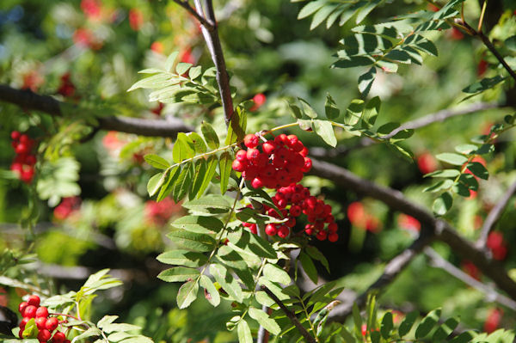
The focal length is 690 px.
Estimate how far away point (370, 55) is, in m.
0.516
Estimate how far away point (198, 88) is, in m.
0.494
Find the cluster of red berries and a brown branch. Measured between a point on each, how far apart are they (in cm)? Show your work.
Cluster of red berries: pixel (285, 180), depth ≈ 45.6 cm
Brown branch: pixel (383, 278), depth ≈ 72.7 cm
Offset in the image plane ≈ 15.6 cm
Depth offset = 72.7 - 45.6 = 27.1 cm
Straight-line distance = sqrt(offset in the image plane^2 + depth offset^2) = sqrt(15.6^2 + 27.1^2) = 31.3 cm
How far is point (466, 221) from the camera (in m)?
1.042
